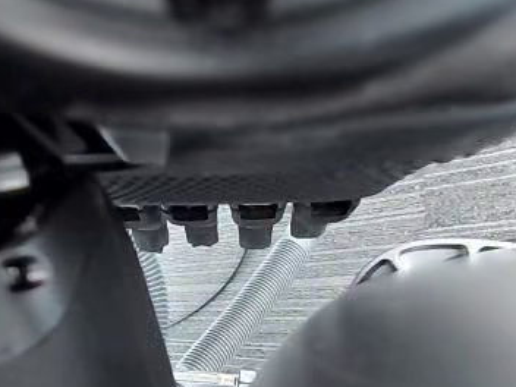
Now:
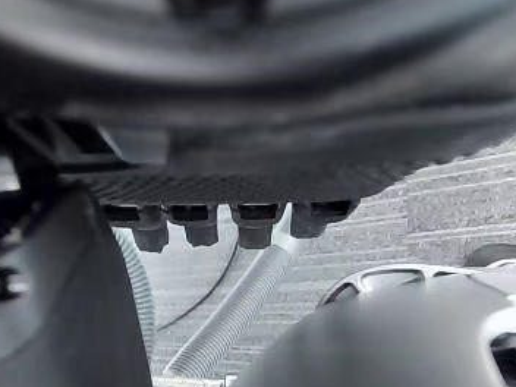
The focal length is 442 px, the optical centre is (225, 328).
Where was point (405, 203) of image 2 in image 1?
[422, 197]
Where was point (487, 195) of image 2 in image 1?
[507, 189]
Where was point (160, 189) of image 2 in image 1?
on the gripper
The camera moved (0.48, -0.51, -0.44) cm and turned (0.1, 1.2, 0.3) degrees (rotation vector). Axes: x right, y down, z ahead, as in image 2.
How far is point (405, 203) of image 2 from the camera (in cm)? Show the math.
Match in image 1: (422, 197)
Lens distortion: small
Without the rotation = (422, 197) rotated by (-0.1, -1.2, -0.3) degrees = (410, 198)
Disparity in x = 410 - 405 = 5 px, too small to triangulate
Estimated depth ≈ 60.0 cm
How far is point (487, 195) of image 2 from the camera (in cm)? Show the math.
Match in image 1: (507, 189)
Lens distortion: small
Without the rotation = (507, 189) rotated by (-0.1, -1.2, -0.3) degrees = (493, 190)
Disparity in x = 493 - 487 = 6 px, too small to triangulate
Estimated depth ≈ 54.7 cm
